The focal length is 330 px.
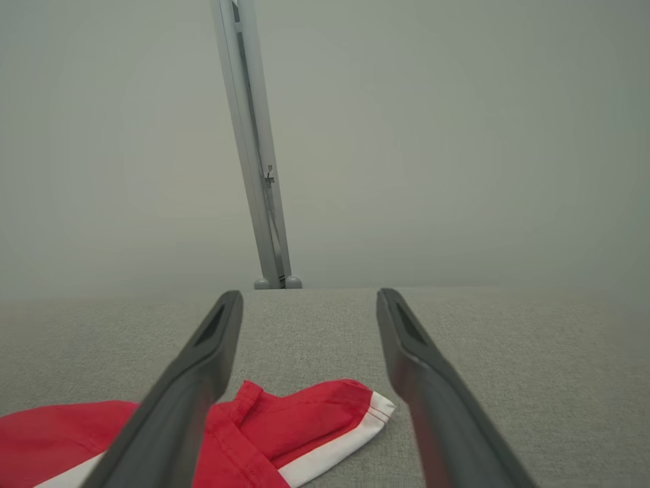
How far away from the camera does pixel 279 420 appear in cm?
23.4

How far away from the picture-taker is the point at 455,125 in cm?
62.9

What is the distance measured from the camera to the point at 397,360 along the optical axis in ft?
0.274

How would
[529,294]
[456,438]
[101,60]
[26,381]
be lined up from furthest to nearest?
[101,60] → [529,294] → [26,381] → [456,438]

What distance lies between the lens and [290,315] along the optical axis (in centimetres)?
41.6

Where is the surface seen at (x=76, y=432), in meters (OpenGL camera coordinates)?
(-0.182, -0.138, -0.220)

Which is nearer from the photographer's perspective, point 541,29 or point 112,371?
point 112,371

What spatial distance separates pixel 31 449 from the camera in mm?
204

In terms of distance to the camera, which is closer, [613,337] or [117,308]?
[613,337]

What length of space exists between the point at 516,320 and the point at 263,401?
298 millimetres

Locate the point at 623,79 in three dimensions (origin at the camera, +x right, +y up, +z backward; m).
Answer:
(0.482, 0.266, -0.566)

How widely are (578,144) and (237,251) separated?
0.700 meters

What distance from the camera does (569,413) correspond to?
261 mm

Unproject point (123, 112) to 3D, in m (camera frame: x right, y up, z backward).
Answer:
(-0.416, 0.271, -0.683)

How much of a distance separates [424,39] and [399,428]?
0.594 m

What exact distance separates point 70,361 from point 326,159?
534mm

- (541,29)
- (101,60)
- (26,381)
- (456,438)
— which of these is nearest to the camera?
(456,438)

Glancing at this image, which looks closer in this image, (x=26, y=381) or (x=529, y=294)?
(x=26, y=381)

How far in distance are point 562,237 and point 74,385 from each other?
82.9 cm

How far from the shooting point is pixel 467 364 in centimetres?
31.4

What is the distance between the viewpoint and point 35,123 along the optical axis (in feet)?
2.333

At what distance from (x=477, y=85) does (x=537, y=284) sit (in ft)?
1.374

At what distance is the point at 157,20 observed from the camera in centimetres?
61.2
